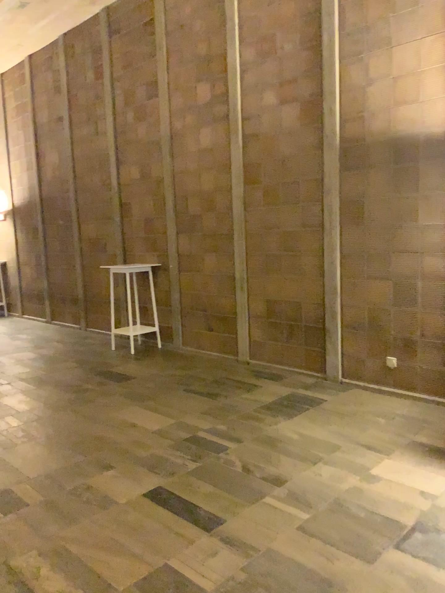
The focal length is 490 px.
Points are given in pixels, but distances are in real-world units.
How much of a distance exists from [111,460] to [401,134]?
353 centimetres

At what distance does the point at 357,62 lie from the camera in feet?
14.6

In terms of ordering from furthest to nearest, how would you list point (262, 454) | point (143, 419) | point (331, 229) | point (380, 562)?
point (331, 229)
point (143, 419)
point (262, 454)
point (380, 562)

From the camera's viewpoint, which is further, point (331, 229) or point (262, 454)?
point (331, 229)

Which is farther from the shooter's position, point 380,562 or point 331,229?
point 331,229

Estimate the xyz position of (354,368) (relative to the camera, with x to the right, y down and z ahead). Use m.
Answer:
(1.31, 0.77, 4.86)

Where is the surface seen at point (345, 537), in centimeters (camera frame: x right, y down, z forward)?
(62, 125, 248)

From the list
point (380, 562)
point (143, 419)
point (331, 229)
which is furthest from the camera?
point (331, 229)

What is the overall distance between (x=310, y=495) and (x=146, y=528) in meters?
0.96

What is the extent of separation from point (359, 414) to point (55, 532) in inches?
99.3

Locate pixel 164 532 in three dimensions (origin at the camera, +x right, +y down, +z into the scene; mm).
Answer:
(-297, 1267, 2566)

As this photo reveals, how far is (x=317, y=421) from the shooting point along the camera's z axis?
398 centimetres

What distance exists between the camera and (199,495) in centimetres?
291

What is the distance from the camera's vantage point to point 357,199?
463 cm

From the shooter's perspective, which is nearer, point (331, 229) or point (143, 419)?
point (143, 419)

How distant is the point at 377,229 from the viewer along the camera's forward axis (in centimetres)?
450

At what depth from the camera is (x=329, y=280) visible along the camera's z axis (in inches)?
193

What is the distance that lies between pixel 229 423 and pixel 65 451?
4.19 feet

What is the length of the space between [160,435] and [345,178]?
289 centimetres

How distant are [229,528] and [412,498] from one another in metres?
1.08

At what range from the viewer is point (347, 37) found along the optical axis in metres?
4.49

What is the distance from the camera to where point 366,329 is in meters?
4.71

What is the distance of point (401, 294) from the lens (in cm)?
442
